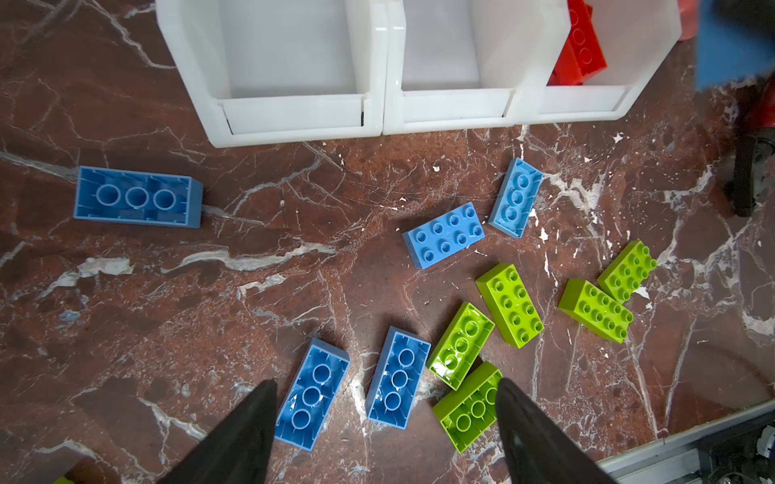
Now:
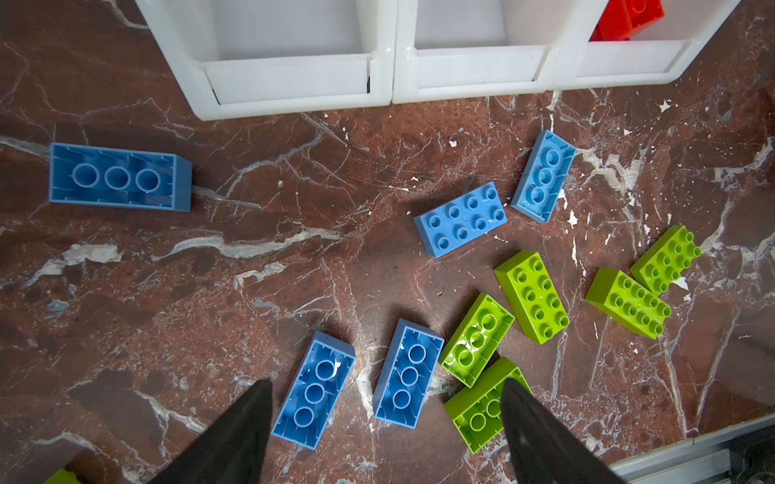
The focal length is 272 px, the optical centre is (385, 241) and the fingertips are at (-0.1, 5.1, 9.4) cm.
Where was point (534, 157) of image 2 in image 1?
[507, 181]
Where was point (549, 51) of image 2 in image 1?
[514, 93]
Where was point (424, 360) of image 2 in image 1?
[412, 364]
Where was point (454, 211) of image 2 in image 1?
[437, 227]
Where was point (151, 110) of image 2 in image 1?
[168, 137]
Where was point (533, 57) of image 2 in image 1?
[501, 98]
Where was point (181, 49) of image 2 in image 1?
[204, 88]
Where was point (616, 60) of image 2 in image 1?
[572, 100]
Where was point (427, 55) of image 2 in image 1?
[412, 96]
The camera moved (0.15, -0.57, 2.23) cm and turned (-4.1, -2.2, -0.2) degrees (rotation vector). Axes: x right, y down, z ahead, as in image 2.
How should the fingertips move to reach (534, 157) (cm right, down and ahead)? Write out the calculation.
In image 1: (507, 181)
Lens distortion: small
Without the rotation = (507, 181) rotated by (4.1, 2.2, 0.2) degrees = (522, 159)
Shift in x = 522 - 534 = -12 px
Pixels from centre = 522 - 385 = 137 px
Depth = (focal length × move right - pixels from centre × move ahead) / shift = (272 × 0.15 - 137 × 2.23) / (-12) = (40.8 - 305.51) / (-12) = -264.71 / (-12) = 22.1 cm
Right of the camera ≈ 12.1 cm
Down from the camera ≈ -6.4 cm
Offset = (right, down, depth) - fingertips = (12.1, -6.4, 22.1) - (-0.1, 5.1, 9.4) = (12.2, -11.5, 12.7) cm
Between the fingers? no
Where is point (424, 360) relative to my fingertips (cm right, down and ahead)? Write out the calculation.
In image 1: (412, 364)
Lens distortion: small
Without the rotation = (412, 364) rotated by (4.1, 2.2, 0.2) degrees = (421, 342)
Shift in y = 342 - 360 = -18 px
Pixels from centre = 342 - 241 = 101 px
Depth = (focal length × move down - pixels from centre × move ahead) / shift = (272 × (-0.57) - 101 × 2.23) / (-18) = (-155.04 - 225.23) / (-18) = -380.27 / (-18) = 21.1 cm
Right of the camera ≈ 3.0 cm
Down from the camera ≈ 8.7 cm
Offset = (right, down, depth) - fingertips = (3.0, 8.7, 21.1) - (-0.1, 5.1, 9.4) = (3.1, 3.6, 11.7) cm
Between the fingers? no
